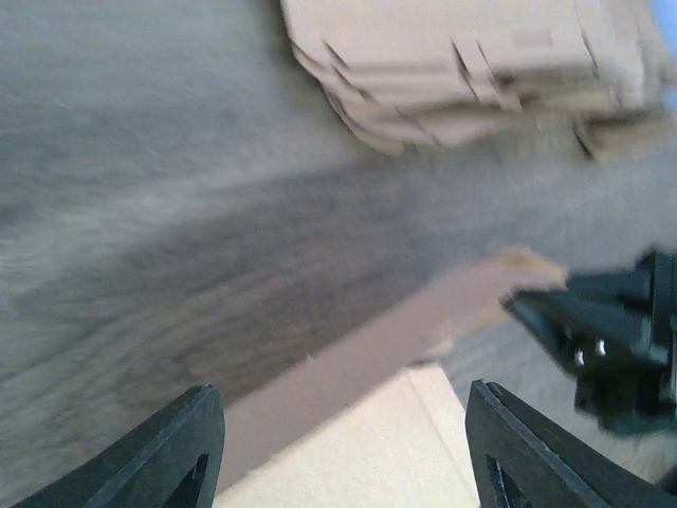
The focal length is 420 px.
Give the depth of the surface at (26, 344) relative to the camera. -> around 24.7 cm
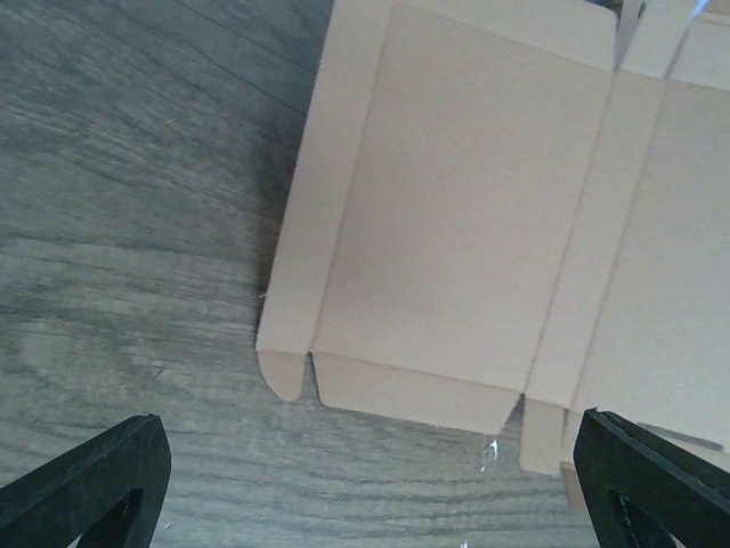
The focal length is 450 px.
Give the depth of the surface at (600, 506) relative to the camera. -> around 8.6 cm
